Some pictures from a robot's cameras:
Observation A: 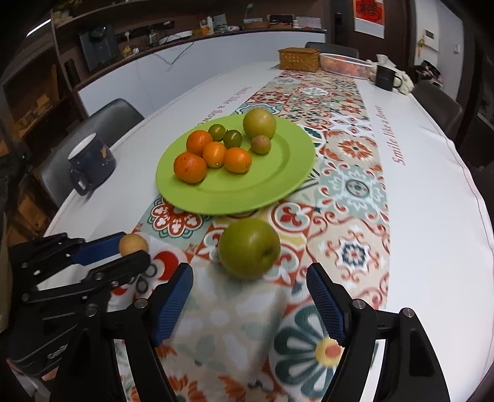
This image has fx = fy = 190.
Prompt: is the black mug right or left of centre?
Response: left

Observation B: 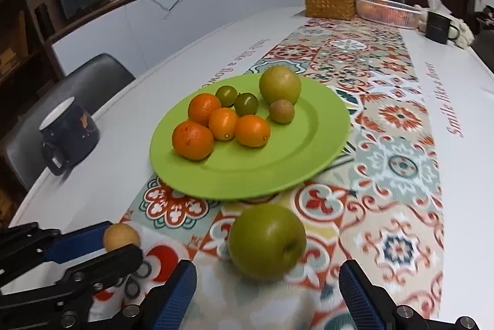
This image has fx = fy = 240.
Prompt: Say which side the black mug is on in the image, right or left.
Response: left

